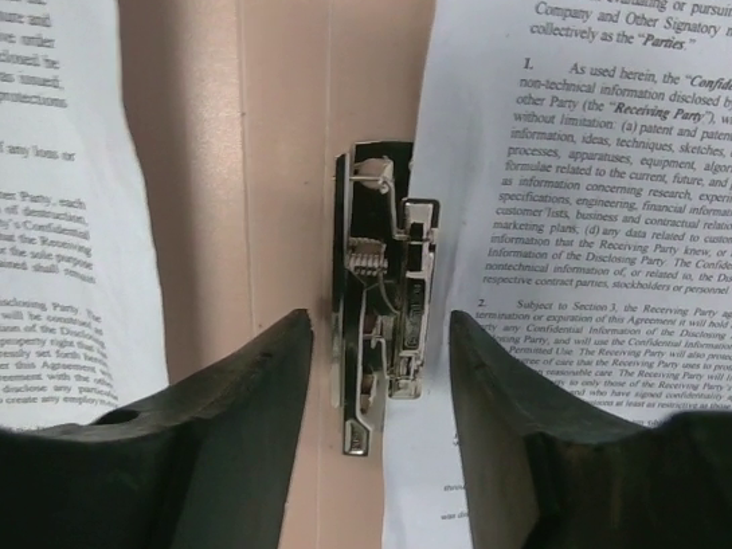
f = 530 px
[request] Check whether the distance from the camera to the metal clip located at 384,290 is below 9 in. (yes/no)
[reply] yes
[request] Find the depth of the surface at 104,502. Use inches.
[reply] It's about 2.2 in away.
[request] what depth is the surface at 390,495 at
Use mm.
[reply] 200 mm or so.
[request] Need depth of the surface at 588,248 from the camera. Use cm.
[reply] About 15.4 cm.
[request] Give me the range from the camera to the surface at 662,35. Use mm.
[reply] 127 mm from the camera.
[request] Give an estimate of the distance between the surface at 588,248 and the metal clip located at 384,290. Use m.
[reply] I'd say 0.062 m.
